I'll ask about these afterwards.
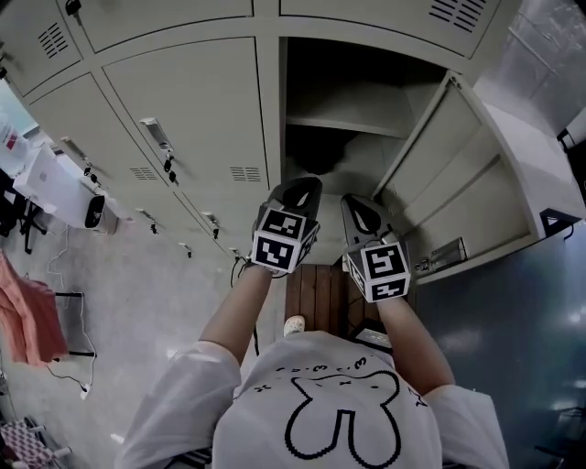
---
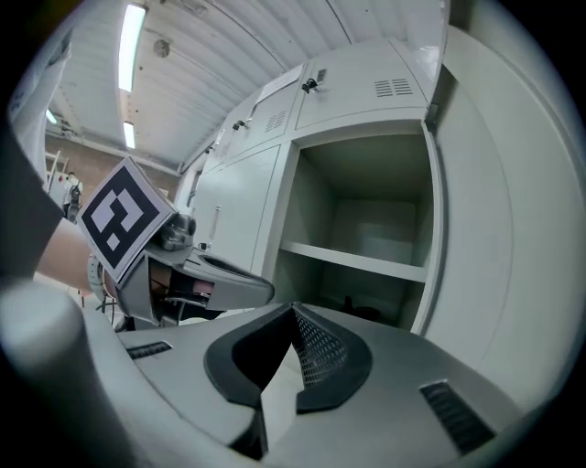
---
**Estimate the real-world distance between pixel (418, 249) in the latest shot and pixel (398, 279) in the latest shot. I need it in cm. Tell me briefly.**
Straight line: 15.4 centimeters.

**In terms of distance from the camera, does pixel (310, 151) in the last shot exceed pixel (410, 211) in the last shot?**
no

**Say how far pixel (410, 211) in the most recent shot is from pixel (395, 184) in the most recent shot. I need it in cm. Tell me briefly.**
~16.8 centimeters

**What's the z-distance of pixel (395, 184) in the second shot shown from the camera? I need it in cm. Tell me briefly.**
34.3 centimeters.

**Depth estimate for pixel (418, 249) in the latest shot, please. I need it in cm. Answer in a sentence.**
It's 31.6 centimeters away.

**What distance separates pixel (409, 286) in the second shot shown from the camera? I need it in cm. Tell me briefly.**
Maybe 33.7 centimeters.

